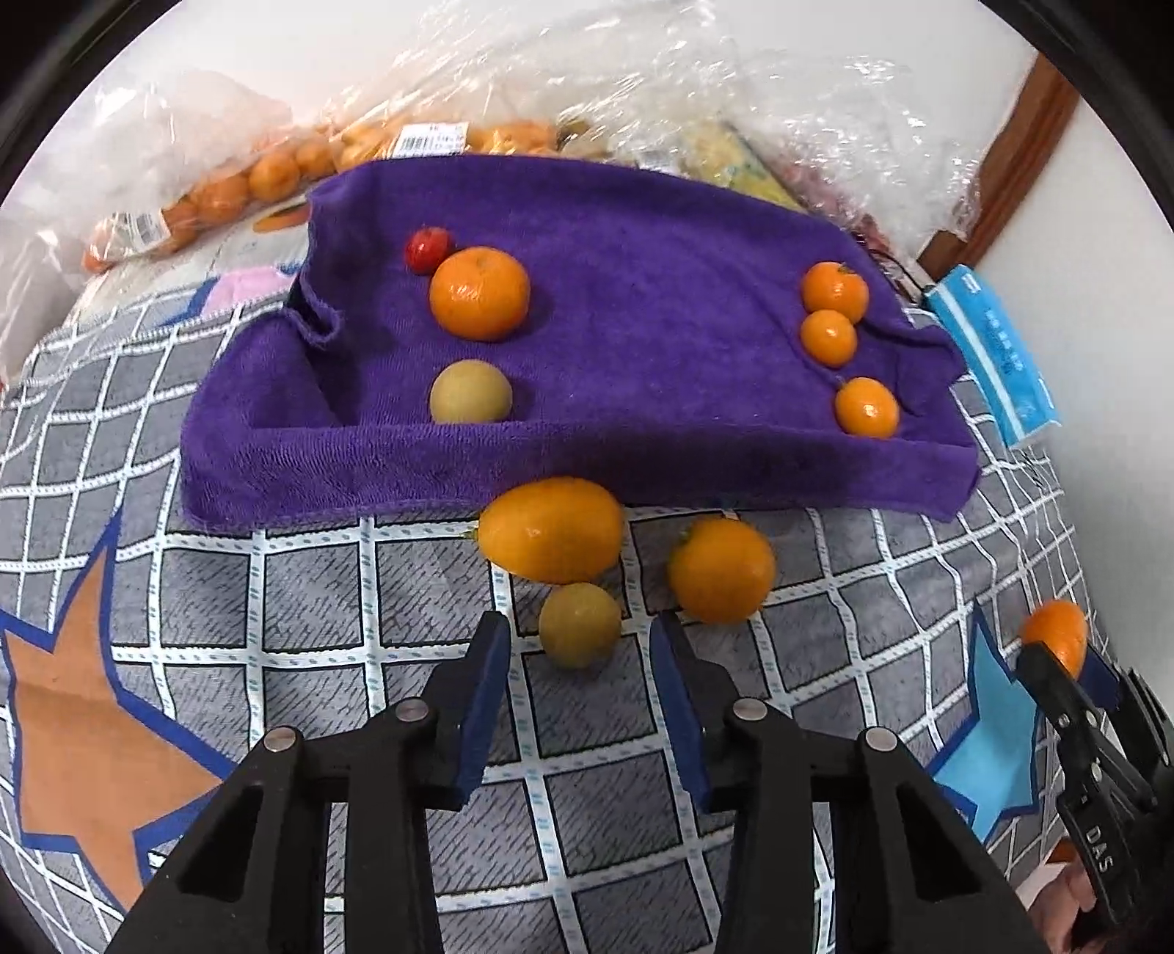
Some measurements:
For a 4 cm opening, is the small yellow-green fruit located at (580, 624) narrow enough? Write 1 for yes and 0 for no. 1
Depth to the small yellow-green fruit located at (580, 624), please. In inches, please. 4.7 in
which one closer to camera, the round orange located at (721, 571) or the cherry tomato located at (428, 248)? The round orange
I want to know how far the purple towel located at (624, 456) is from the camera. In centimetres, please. 13.1 cm
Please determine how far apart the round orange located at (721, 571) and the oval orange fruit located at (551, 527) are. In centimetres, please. 5.2 cm
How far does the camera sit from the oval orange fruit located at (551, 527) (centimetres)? 12.2 cm
